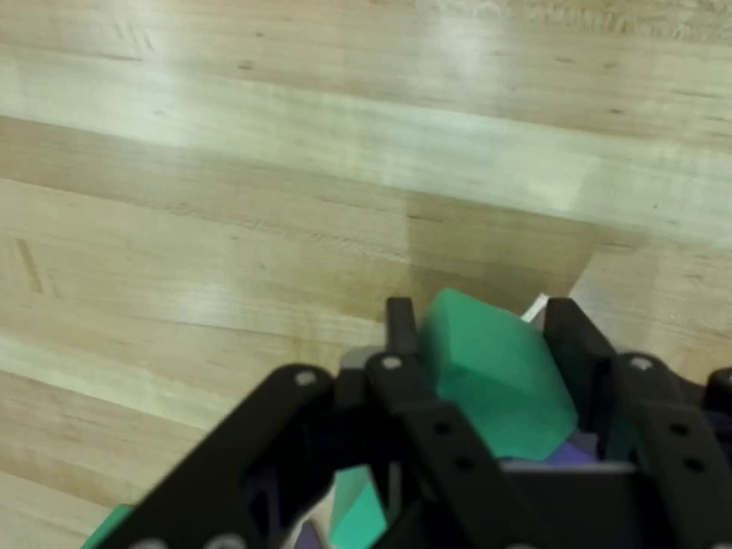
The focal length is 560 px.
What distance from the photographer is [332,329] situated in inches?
8.36

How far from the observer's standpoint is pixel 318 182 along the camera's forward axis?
0.188 m

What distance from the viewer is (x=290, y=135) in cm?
18.4

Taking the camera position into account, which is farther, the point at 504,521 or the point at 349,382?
the point at 349,382

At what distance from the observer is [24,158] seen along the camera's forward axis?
0.222m

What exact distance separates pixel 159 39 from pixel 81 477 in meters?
0.237

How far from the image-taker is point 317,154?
184 mm

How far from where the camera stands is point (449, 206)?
0.585ft

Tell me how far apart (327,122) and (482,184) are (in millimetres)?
53

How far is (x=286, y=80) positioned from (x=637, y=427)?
13.9 centimetres

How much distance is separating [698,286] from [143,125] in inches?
7.47

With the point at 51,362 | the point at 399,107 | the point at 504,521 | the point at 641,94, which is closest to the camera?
the point at 504,521

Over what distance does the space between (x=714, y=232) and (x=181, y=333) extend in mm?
197

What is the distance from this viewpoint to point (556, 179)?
165 millimetres

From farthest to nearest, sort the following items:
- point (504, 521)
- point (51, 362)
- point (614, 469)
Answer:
point (51, 362), point (614, 469), point (504, 521)

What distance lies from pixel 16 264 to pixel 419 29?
0.202m

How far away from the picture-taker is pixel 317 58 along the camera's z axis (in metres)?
0.171

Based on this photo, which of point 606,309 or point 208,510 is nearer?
point 208,510

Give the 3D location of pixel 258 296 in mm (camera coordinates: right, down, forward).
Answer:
(-41, 8, 217)

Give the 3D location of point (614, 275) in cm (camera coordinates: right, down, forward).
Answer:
(7.7, 0.0, 17.1)

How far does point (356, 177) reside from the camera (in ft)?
0.602

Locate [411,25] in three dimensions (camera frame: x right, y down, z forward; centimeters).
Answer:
(1.3, -7.1, 15.9)

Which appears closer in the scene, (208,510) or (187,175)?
(208,510)
